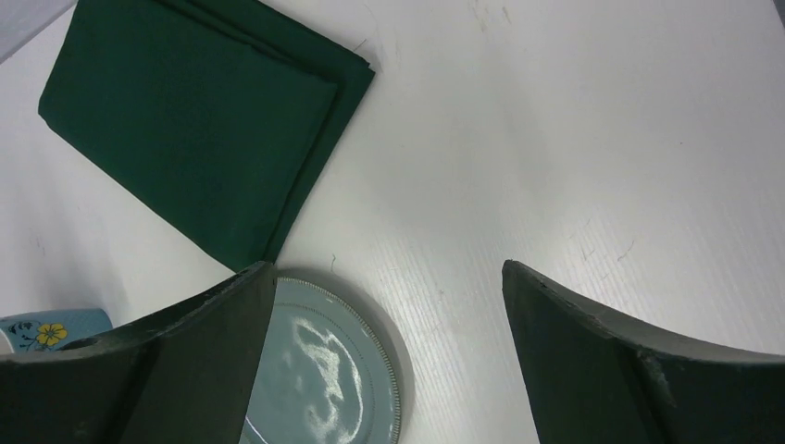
Measured along the approach axis, the fingertips are short of the cloth located at 199,125 by 247mm.
The gap from the gripper tips to the plate located at 324,375 is around 270mm.
The side-to-side move that centers the gripper on the cloth located at 199,125 is 190mm to the left.
